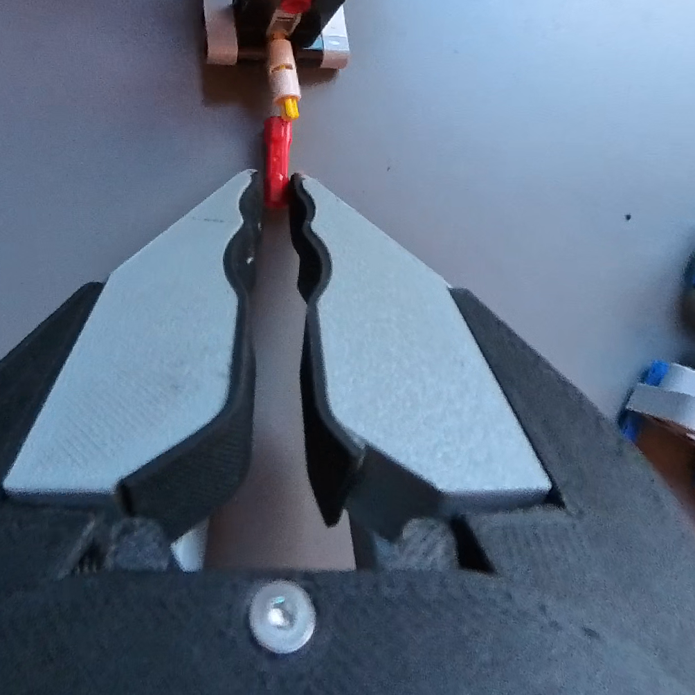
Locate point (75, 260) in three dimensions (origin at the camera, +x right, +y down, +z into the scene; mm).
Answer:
(-72, -23, 137)

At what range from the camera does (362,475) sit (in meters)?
0.07

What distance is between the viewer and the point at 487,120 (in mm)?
160

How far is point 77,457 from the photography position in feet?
0.22

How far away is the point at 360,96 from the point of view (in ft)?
0.50

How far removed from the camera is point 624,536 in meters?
0.07

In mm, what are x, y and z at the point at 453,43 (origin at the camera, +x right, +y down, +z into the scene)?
(32, -91, 156)

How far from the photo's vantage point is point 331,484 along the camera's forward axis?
8.0 centimetres

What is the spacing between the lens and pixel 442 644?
5.6cm

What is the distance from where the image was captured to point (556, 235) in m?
0.17

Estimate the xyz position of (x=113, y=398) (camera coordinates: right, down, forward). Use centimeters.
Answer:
(-3.2, 0.6, 7.5)

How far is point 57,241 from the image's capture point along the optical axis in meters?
0.14

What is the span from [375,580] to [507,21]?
0.16 meters
